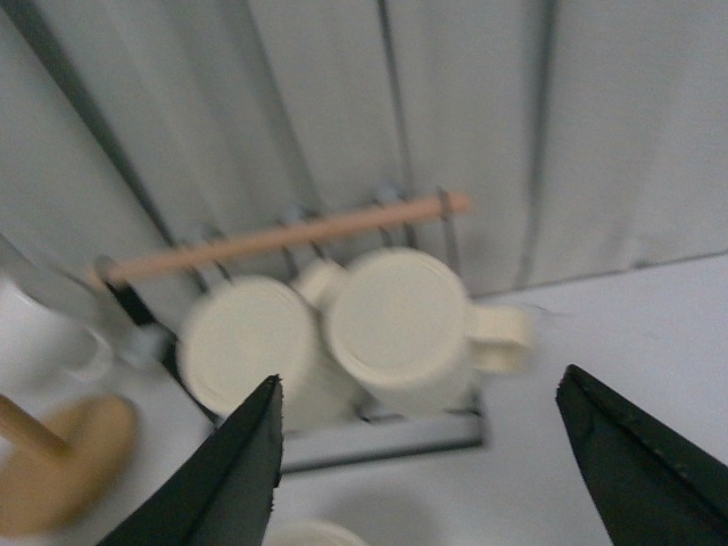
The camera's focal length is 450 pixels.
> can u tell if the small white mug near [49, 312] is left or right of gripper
left
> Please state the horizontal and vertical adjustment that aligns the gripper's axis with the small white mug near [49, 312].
24.4 centimetres left, then 12.0 centimetres down
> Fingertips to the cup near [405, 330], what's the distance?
12.3 centimetres
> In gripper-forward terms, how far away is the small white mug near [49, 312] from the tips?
20.1 centimetres
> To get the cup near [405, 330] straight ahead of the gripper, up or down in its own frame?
down
